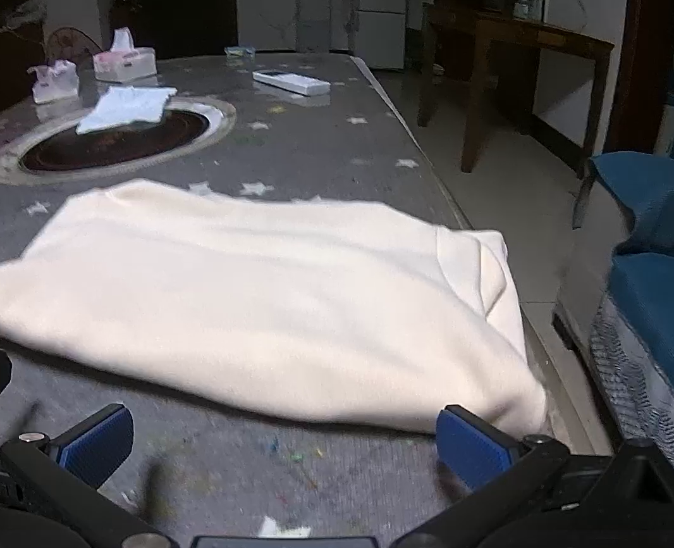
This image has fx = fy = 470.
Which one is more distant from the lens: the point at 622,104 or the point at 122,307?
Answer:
The point at 622,104 is further away.
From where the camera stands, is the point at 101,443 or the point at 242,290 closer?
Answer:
the point at 101,443
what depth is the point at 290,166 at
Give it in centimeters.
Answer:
Estimated at 40.3 centimeters.
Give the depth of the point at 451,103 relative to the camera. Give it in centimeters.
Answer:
Looks like 339.0 centimeters.
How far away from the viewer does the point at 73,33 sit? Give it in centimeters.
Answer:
About 327.5 centimeters from the camera.
